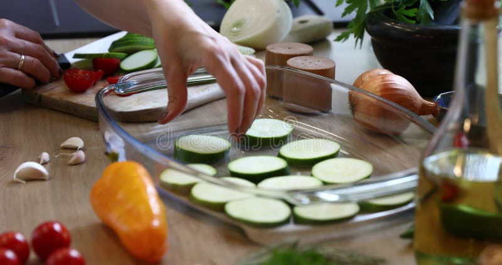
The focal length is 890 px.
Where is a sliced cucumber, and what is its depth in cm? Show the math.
Location: (324, 213)
Edges: (293, 215), (358, 210)
Apparent span = sqrt((358 - 293)^2 + (215 - 210)^2) = 65 px
Physical span ≈ 5.1 cm
Distance = focal length * physical span / apparent span = 890 * 5.1 / 65 = 69.8 cm
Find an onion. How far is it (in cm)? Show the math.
Location: (389, 92)
Edges: (349, 95), (438, 110)
Apparent span = sqrt((438 - 349)^2 + (110 - 95)^2) = 90 px
Physical span ≈ 9.2 cm
Distance = focal length * physical span / apparent span = 890 * 9.2 / 90 = 91.0 cm
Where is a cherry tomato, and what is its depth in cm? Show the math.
Location: (49, 238)
Edges: (32, 247), (67, 229)
Apparent span = sqrt((67 - 32)^2 + (247 - 229)^2) = 39 px
Physical span ≈ 3.0 cm
Distance = focal length * physical span / apparent span = 890 * 3.0 / 39 = 68.5 cm
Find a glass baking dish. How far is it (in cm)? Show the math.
Location: (307, 118)
Edges: (98, 115), (417, 161)
Apparent span = sqrt((417 - 98)^2 + (161 - 115)^2) = 322 px
Physical span ≈ 31.0 cm
Distance = focal length * physical span / apparent span = 890 * 31.0 / 322 = 85.7 cm
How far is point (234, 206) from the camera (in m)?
0.70
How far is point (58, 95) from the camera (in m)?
0.97
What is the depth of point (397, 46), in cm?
96.6
